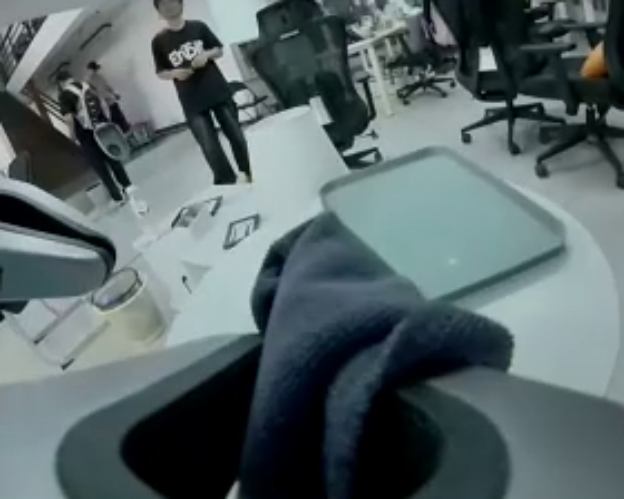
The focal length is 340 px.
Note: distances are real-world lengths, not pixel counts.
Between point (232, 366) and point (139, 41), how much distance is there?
5429 millimetres

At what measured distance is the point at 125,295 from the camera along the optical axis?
132.1 centimetres

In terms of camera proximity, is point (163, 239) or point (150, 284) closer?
point (163, 239)

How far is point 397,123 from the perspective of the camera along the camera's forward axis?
270.8 cm

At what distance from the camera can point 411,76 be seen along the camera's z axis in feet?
10.886

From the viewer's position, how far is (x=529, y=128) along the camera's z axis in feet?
6.072

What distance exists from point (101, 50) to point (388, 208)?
5.662m

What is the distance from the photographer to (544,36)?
1.437 metres

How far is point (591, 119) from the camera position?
1284 mm

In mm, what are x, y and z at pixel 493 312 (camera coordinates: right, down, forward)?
(160, 61, 289)

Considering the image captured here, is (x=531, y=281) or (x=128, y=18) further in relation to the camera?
(x=128, y=18)

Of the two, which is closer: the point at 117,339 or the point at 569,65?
the point at 569,65

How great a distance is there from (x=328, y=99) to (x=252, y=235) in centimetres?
129.4

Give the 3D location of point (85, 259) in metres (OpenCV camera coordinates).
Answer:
(-0.110, 0.009, 0.147)

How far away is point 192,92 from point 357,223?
2.224 m

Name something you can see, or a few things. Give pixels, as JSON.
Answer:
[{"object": "cloth", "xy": [330, 370]}]

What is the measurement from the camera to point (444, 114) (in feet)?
8.319

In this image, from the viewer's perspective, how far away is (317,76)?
5.004 ft
